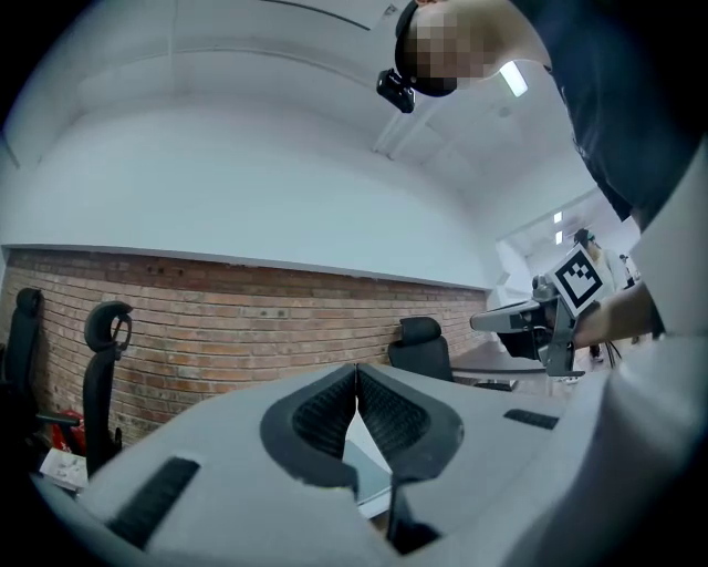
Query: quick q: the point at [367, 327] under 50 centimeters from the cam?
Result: nope
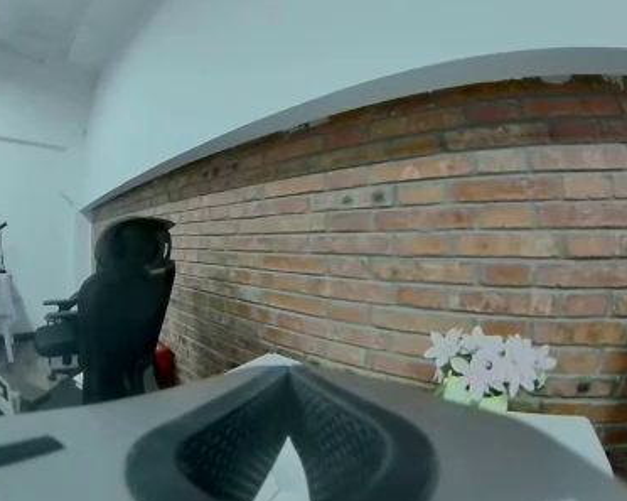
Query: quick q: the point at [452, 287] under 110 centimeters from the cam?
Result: yep
